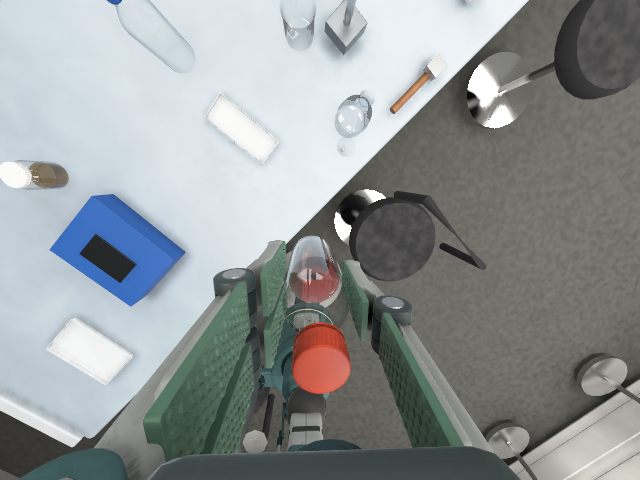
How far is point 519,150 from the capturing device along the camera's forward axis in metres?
1.71

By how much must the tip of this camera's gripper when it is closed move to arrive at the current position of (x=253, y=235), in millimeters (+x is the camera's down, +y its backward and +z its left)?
(-53, -742, 257)

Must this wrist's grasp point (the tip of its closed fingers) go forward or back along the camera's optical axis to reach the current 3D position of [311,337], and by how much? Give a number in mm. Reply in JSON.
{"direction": "back", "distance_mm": 61}

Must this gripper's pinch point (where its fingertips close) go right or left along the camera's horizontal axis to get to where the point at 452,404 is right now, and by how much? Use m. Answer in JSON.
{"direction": "right", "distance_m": 0.046}

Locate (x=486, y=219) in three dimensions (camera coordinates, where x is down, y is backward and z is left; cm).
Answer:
(-16.2, -183.8, -131.3)

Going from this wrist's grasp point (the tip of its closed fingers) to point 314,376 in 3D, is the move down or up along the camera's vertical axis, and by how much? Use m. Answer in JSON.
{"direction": "down", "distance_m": 0.028}

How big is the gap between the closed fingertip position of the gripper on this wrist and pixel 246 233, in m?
0.79

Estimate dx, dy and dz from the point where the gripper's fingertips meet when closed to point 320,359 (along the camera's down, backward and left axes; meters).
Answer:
(0.019, 0.066, -0.004)

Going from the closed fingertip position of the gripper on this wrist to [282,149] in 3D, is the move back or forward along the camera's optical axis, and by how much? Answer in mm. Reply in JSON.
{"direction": "forward", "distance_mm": 667}

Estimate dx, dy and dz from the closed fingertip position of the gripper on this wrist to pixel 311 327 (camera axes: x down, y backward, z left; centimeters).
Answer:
(1.0, 5.2, 0.1)

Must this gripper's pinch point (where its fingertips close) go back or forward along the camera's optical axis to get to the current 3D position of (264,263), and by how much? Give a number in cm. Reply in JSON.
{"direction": "back", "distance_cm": 3.6}

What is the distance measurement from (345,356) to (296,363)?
0.02 meters

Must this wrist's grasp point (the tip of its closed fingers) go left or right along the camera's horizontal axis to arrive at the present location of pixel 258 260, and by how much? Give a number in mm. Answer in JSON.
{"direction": "left", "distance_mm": 33}

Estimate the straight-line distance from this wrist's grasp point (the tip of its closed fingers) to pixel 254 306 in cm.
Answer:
6.1

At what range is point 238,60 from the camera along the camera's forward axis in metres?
0.76

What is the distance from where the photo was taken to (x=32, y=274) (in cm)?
91.0

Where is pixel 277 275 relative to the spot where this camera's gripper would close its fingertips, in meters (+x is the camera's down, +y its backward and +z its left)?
(-0.012, 0.019, 0.024)

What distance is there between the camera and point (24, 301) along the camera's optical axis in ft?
3.07

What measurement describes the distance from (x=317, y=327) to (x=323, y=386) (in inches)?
1.04
